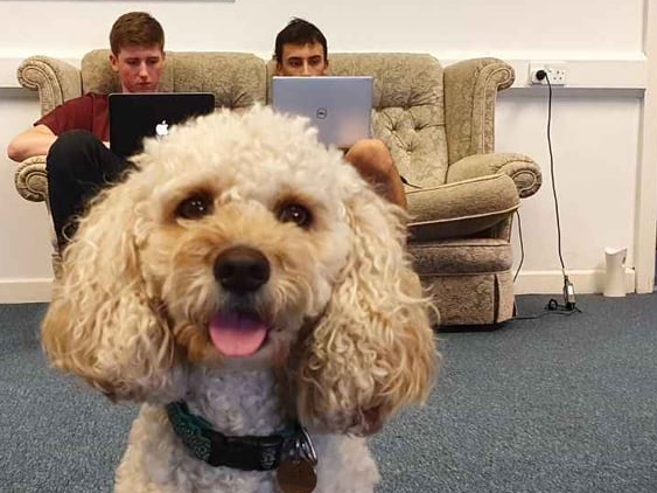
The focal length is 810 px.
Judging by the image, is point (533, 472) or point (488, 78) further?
point (488, 78)

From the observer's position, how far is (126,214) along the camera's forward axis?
2.91 ft

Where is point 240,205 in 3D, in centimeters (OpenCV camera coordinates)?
(-9, -4, 88)

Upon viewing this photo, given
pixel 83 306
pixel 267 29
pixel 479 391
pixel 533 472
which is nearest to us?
pixel 83 306

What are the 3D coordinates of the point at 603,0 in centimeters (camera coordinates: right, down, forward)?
(127, -114, 385)

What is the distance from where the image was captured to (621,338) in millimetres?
2779

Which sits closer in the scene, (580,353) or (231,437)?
(231,437)

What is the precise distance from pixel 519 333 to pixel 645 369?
57 centimetres

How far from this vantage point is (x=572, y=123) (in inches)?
151

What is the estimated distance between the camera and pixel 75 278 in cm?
91

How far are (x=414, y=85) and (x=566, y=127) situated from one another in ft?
2.76

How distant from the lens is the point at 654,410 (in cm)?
197

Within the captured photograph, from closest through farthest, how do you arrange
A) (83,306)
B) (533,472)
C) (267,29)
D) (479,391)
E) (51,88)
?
1. (83,306)
2. (533,472)
3. (479,391)
4. (51,88)
5. (267,29)

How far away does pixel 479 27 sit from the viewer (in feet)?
12.3

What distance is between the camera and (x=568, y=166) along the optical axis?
12.7 ft

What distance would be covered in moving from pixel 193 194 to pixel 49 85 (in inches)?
95.9

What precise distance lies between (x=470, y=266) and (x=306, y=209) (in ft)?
6.82

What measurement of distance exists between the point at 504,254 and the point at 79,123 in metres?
1.57

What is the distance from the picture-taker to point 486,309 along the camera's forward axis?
114 inches

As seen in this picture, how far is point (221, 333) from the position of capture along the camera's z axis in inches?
32.1

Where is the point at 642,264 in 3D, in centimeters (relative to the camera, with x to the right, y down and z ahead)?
(148, 9, 393)

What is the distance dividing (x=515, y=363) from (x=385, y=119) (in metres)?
1.41
